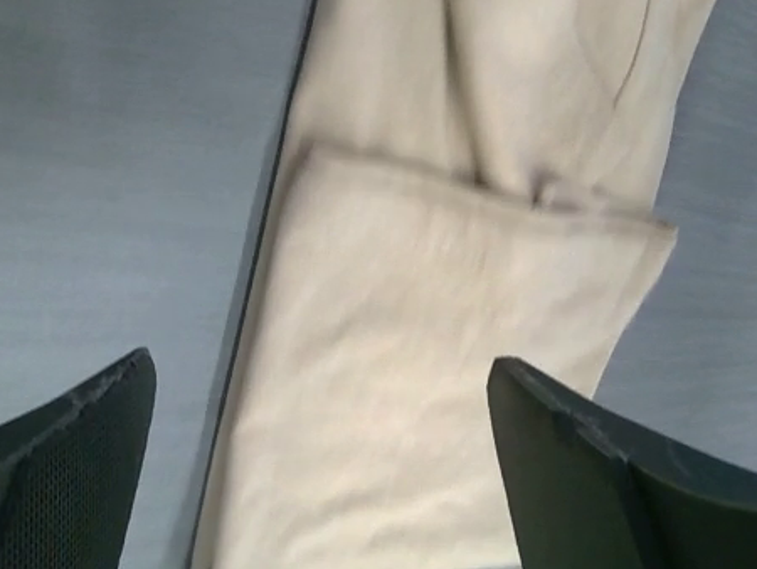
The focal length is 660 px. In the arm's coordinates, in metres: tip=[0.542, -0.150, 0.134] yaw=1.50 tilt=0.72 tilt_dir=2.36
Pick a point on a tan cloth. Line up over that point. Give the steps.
Tan cloth: at (510, 19)
Going straight down, the gripper lands at: (173, 237)
Offset right in the image ≈ 0.143 m
Offset up in the image ≈ 0.076 m
Image right, in the arm's axes = (cos(yaw), sin(yaw)) = (cos(1.50), sin(1.50)) = (0.071, 0.997)
Image up, in the arm's axes = (-sin(yaw), cos(yaw)) = (-0.997, 0.071)
Move = offset right × image right + offset up × image up = 0.143 × (0.071, 0.997) + 0.076 × (-0.997, 0.071) = (-0.066, 0.148) m
New position = tip + move = (0.542, -0.150) + (-0.066, 0.148) = (0.476, -0.002) m
Distance to move = √((-0.066)² + 0.148²) = 0.162 m
Already lined up (within 0.02 m)? 0.162 ≥ 0.02, so no
